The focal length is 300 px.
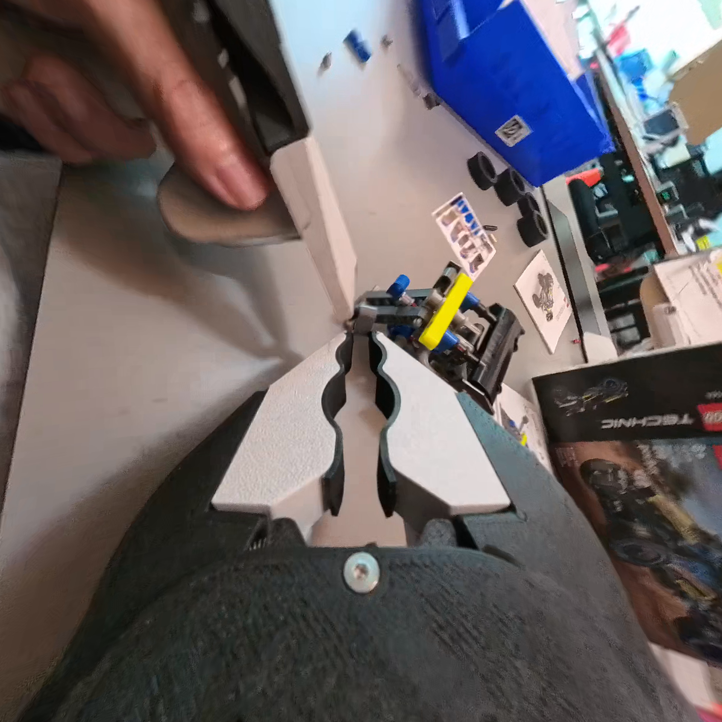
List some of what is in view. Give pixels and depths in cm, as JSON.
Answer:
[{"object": "sticker sheet", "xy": [464, 234], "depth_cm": 32.3}, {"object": "dark product box", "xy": [633, 469], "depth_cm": 26.6}]

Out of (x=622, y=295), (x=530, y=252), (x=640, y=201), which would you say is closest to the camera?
(x=530, y=252)

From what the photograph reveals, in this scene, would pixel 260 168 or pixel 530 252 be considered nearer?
pixel 260 168

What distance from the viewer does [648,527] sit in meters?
0.264

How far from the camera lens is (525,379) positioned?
0.327m

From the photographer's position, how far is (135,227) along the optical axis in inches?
5.35

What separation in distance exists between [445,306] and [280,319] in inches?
3.53

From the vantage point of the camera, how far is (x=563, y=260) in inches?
20.22

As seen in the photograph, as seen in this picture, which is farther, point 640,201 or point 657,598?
point 640,201

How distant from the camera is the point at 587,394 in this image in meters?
0.288

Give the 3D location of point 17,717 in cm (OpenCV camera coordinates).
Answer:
(-9.9, 10.2, 8.7)

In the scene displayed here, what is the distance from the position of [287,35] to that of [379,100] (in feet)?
0.301

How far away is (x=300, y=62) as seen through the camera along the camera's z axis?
0.755 feet

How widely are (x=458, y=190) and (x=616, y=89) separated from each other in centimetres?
213.5

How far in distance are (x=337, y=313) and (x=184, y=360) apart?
0.236ft

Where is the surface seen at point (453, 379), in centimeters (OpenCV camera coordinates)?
(4.8, 1.0, 15.9)

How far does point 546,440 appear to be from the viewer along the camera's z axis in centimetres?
32.0

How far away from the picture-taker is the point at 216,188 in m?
0.096
